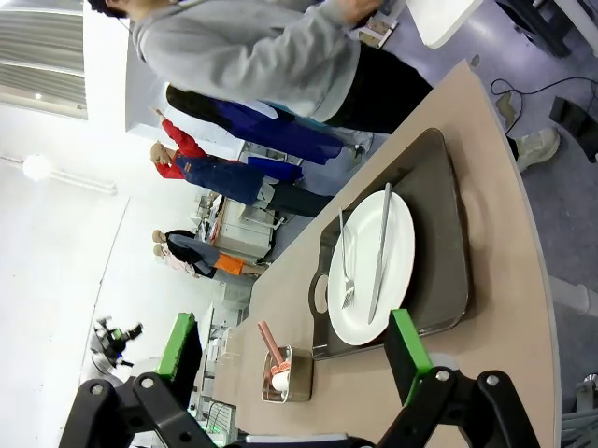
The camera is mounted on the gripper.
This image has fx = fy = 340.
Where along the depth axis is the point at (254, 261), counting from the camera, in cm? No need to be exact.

That's 504 cm.

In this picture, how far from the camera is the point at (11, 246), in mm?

Maybe 4204 mm.

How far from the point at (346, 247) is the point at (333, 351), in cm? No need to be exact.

It comes to 20 cm.

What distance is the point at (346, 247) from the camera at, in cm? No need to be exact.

The camera is 63 cm from the point at (346, 247).

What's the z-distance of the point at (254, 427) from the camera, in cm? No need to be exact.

I'd estimate 90 cm.

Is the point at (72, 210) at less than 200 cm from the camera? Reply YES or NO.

NO

